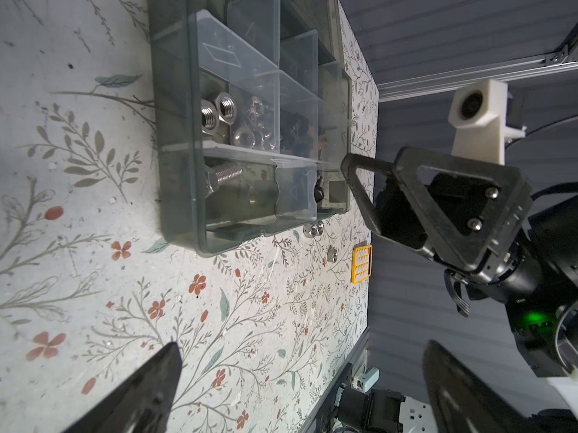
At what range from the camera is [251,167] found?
0.863 ft

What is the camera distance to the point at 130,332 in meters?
0.169

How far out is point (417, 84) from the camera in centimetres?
72.7

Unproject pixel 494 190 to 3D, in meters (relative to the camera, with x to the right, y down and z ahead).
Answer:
(0.131, -0.016, 0.148)

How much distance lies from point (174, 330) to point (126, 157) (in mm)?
125

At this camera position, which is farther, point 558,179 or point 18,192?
point 558,179

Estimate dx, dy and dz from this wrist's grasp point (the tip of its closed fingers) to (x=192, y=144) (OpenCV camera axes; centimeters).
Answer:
(-6.1, -9.1, 5.3)

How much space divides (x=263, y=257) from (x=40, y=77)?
0.216 meters

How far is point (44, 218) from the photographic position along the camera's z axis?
13.1 centimetres

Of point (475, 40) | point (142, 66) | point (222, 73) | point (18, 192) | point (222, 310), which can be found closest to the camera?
point (18, 192)

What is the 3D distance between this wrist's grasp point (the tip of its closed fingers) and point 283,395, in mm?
315

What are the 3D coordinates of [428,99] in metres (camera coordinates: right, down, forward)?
(0.434, -0.339, 0.729)

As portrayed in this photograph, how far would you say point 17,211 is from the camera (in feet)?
0.404

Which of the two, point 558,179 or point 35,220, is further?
point 558,179

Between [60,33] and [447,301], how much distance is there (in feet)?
2.842

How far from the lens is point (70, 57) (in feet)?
0.446

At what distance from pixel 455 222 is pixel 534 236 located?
0.331 feet

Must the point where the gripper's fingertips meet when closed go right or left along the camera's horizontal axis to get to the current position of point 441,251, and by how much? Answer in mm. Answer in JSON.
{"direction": "right", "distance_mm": 94}

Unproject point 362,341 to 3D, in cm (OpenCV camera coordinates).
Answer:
(22.7, 35.8, 73.5)

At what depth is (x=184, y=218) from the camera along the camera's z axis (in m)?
0.160

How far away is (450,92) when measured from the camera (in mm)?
698

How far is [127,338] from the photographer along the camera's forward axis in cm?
16.8

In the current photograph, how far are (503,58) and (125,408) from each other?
0.909 m

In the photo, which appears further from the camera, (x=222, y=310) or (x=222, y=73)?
(x=222, y=310)

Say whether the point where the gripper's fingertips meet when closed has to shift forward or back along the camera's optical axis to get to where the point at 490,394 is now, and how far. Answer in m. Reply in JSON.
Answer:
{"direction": "back", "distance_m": 0.029}

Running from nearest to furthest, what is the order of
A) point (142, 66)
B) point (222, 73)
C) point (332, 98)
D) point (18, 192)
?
point (18, 192)
point (142, 66)
point (222, 73)
point (332, 98)

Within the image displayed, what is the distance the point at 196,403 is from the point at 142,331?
92mm
